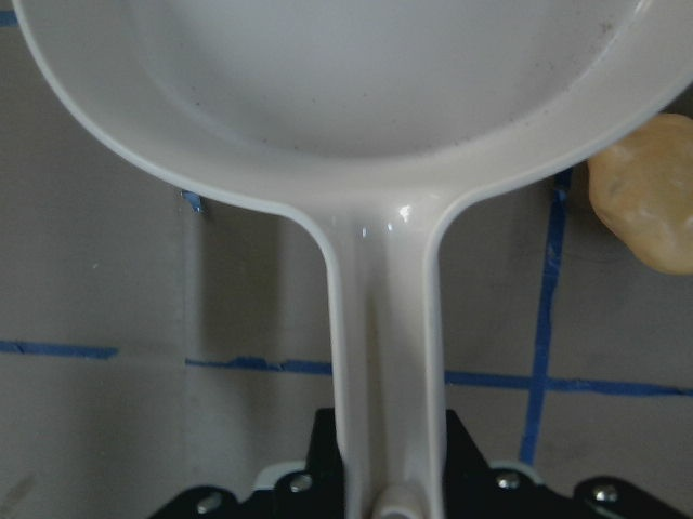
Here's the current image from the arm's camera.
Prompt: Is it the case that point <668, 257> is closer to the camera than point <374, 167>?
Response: Nope.

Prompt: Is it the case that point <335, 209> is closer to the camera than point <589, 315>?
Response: Yep.

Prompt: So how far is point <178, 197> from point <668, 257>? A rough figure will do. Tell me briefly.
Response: Just about 12 inches.

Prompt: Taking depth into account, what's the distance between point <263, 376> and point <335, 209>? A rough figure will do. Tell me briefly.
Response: About 10 inches.

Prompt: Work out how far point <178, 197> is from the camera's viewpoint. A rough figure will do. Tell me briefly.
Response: The depth is 14 inches.

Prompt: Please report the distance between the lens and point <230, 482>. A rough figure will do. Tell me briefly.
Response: 15 inches from the camera.

